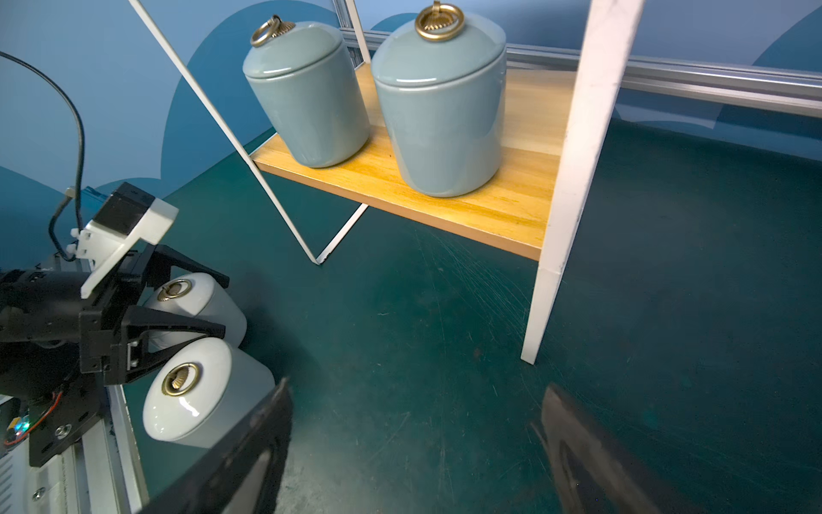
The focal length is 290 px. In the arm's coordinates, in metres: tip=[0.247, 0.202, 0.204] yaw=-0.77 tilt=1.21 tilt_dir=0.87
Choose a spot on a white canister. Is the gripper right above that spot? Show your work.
White canister: at (209, 386)
Spot straight below the gripper: (452, 478)
Error right in the picture: about -0.189 m
Error up in the picture: about 0.050 m
Picture right, in the arm's axes = (cos(yaw), sin(yaw)) = (cos(-0.77), sin(-0.77)) = (0.718, -0.696)
Picture up, in the arm's axes = (-sin(yaw), cos(yaw)) = (0.696, 0.718)
Move = error right * picture right + error up * picture up = -0.189 * (0.718, -0.696) + 0.050 * (0.696, 0.718) = (-0.101, 0.167) m
Goal = tip + move = (0.247, 0.202) + (-0.101, 0.167) = (0.146, 0.369) m
Length of the move = sqrt((-0.101)^2 + 0.167^2) = 0.195 m
Lined up (within 0.02 m)? 0.195 >= 0.02, so no
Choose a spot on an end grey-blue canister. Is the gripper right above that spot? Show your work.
End grey-blue canister: at (298, 68)
Spot straight below the gripper: (452, 478)
Error right in the picture: about -0.070 m
Error up in the picture: about 0.184 m
Picture right, in the arm's axes = (cos(yaw), sin(yaw)) = (cos(-0.77), sin(-0.77)) = (0.718, -0.696)
Picture up, in the arm's axes = (-sin(yaw), cos(yaw)) = (0.696, 0.718)
Move = error right * picture right + error up * picture up = -0.070 * (0.718, -0.696) + 0.184 * (0.696, 0.718) = (0.078, 0.181) m
Goal = tip + move = (0.247, 0.202) + (0.078, 0.181) = (0.325, 0.383) m
Length of the move = sqrt(0.078^2 + 0.181^2) = 0.197 m
Lined up (within 0.02 m)? 0.197 >= 0.02, so no
